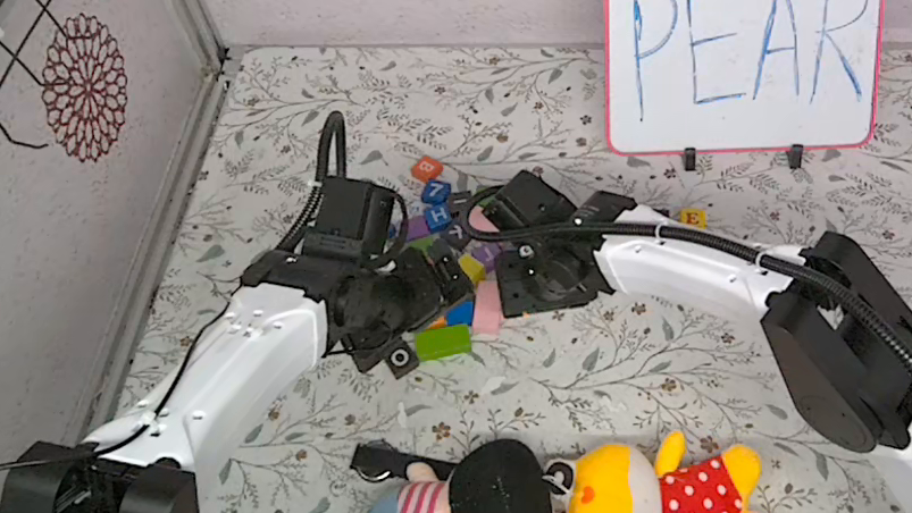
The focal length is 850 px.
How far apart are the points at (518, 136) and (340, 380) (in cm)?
38.9
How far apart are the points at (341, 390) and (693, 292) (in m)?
0.466
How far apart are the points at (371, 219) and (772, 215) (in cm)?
54.3
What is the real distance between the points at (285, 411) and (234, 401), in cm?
42.8
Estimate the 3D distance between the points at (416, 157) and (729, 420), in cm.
51.5
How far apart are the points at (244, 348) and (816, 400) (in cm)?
38.1
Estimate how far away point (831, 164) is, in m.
1.120
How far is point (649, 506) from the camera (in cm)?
76.8
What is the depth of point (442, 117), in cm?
116.1
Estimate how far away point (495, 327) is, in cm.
94.8
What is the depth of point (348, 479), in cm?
85.4
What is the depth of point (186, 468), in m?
0.450
